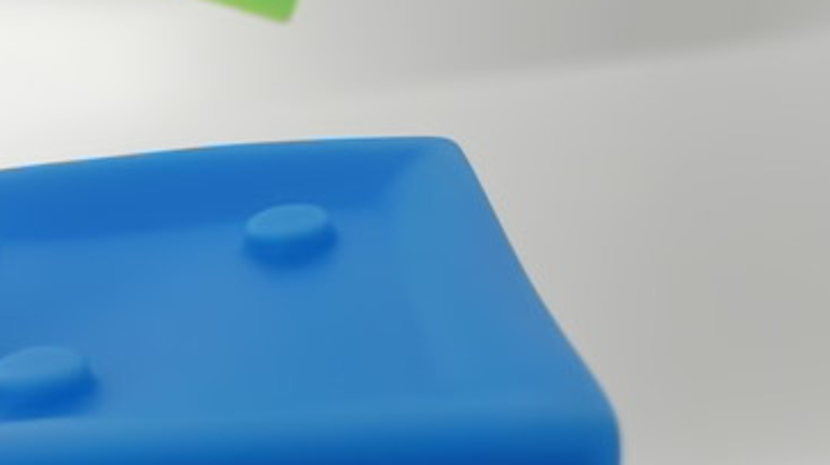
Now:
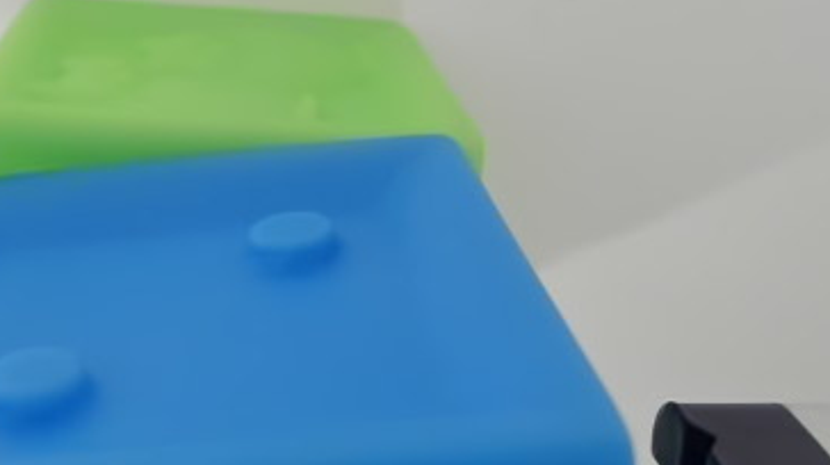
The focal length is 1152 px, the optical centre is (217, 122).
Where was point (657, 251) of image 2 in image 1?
out of view
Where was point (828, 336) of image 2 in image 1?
[573, 25]
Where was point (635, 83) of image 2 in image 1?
out of view
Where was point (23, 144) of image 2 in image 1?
out of view
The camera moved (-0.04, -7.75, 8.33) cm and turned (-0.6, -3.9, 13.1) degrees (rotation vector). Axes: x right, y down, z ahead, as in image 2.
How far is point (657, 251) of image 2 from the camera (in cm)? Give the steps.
In image 1: out of view, so can't triangulate
Depth by eye ≈ 17.2 cm
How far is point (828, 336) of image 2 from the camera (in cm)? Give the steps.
In image 1: (573, 25)
Lens distortion: small
With the camera's turn undone = (573, 25) rotated by (0.6, 3.9, -13.1) degrees = (627, -79)
Parallax in y = -79 - 336 = -415 px
Pixels from centre = -79 - 122 = -201 px
Depth = (focal length * move down - pixels from centre * move ahead) / parallax = (1152 * (-7.75) - (-201) * 8.33) / (-415) = (-8928 - (-1674.33)) / (-415) = -7253.67 / (-415) = 17.5 cm
